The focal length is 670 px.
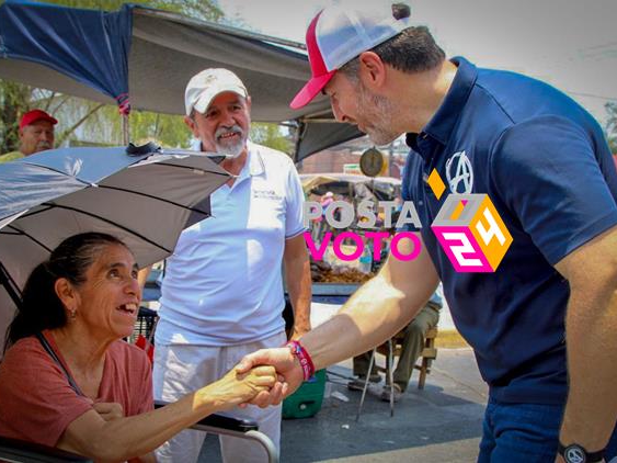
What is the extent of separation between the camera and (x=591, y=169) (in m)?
1.30

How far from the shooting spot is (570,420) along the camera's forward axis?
137 cm

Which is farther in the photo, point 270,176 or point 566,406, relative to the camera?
point 270,176

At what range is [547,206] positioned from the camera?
1.32m

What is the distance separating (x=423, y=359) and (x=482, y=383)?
755 millimetres

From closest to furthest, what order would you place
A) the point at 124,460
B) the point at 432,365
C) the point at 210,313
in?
the point at 124,460, the point at 210,313, the point at 432,365

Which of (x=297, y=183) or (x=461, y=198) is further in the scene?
(x=297, y=183)

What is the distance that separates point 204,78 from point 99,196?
91cm

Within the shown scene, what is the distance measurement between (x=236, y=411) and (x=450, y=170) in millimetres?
1698

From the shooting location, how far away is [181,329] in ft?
9.47

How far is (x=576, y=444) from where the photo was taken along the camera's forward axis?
1364mm

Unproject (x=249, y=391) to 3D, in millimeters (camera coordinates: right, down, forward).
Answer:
(-184, 496, 2079)

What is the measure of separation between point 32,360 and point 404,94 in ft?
4.64

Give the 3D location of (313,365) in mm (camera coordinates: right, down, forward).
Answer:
(18, 436, 2174)

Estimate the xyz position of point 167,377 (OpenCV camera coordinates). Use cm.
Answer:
(-62, 64, 290)

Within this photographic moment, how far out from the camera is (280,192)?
9.91ft

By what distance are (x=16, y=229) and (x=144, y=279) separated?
2.93 feet

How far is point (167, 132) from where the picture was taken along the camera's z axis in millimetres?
20291

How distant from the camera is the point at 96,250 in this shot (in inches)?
90.3

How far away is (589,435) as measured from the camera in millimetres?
1349

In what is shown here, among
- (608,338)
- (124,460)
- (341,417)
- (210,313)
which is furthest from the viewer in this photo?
(341,417)

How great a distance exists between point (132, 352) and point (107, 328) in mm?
283

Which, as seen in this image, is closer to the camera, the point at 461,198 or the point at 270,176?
the point at 461,198
